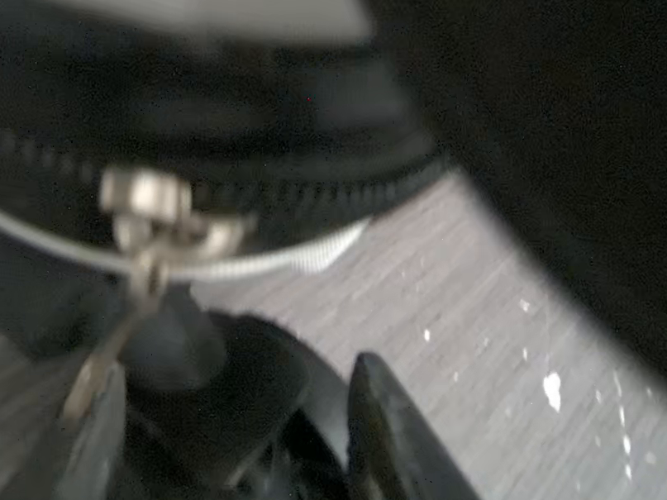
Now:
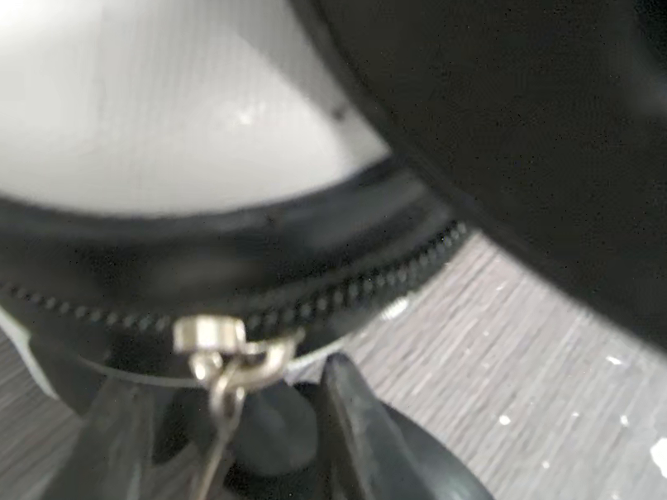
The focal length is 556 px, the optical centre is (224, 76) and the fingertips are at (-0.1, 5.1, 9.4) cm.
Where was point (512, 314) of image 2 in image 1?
[446, 250]
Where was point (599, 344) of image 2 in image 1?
[515, 289]
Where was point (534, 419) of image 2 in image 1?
[451, 339]
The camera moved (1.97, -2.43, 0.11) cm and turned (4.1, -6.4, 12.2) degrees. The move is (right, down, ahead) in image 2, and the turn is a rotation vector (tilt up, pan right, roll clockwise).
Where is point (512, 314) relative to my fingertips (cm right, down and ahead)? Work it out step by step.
Match in image 1: (446, 250)
Lens distortion: small
Corrected for the turn = (446, 250) rotated by (-4.1, 6.4, -12.2) degrees = (567, 243)
Shift in y = 243 - 314 = -71 px
Pixels from centre = 243 - 76 = 167 px
Depth = (focal length * move down - pixels from centre * move ahead) / shift = (556 * (-2.43) - 167 * 0.11) / (-71) = (-1351.08 - 18.37) / (-71) = -1369.45 / (-71) = 19.3 cm
Right of the camera ≈ 10.0 cm
Down from the camera ≈ 7.8 cm
From the fingertips = (right, down, depth) - fingertips = (10.0, 7.8, 19.3) - (-0.1, 5.1, 9.4) = (10.1, 2.7, 9.9) cm
Is that point where the fingertips would close? no
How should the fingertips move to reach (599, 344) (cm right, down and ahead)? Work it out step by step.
Match in image 1: (515, 289)
Lens distortion: small
Corrected for the turn = (515, 289) rotated by (-4.1, 6.4, -12.2) degrees = (657, 273)
Shift in y = 273 - 344 = -71 px
Pixels from centre = 273 - 76 = 197 px
Depth = (focal length * move down - pixels from centre * move ahead) / shift = (556 * (-2.43) - 197 * 0.11) / (-71) = (-1351.08 - 21.67) / (-71) = -1372.75 / (-71) = 19.3 cm
Right of the camera ≈ 13.0 cm
Down from the camera ≈ 8.7 cm
From the fingertips = (right, down, depth) - fingertips = (13.0, 8.7, 19.3) - (-0.1, 5.1, 9.4) = (13.1, 3.6, 9.9) cm
Is that point where the fingertips would close? no
